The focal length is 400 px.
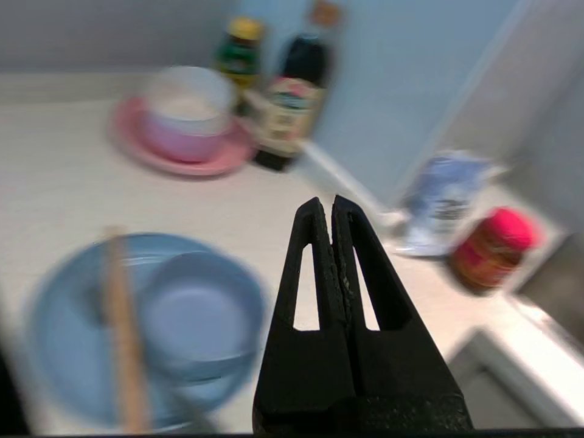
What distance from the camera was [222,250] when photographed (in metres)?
0.45

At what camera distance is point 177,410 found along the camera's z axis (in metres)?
0.31

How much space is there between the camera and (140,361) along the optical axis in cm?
32.0

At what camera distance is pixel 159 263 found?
0.39 meters

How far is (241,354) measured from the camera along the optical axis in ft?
1.11

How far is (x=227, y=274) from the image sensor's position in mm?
382

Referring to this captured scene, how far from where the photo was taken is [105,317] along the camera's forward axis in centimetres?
34.5

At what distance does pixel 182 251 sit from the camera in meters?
0.40

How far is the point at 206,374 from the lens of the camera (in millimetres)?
319
